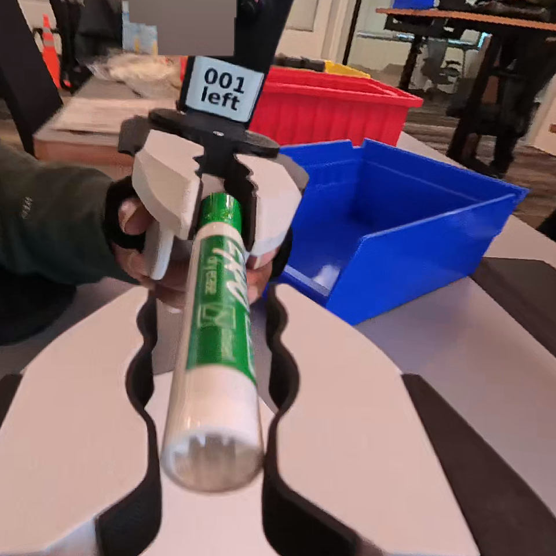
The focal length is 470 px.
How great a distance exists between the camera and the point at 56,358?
0.091 metres

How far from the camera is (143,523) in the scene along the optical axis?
0.067 meters

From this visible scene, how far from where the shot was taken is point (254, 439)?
81 millimetres

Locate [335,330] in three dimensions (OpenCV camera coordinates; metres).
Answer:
(0.012, 0.013, 0.109)

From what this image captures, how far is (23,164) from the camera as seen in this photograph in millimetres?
371

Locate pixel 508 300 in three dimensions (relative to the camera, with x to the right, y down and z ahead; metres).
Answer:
(0.238, 0.029, 0.538)

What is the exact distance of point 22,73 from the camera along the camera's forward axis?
95.9 centimetres

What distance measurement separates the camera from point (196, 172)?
18.5 centimetres

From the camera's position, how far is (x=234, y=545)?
0.226 meters

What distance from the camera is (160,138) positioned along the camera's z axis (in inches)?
8.53

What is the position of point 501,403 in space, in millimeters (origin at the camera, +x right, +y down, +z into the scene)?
(165, 99, 376)

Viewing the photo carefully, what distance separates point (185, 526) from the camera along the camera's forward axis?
228 mm
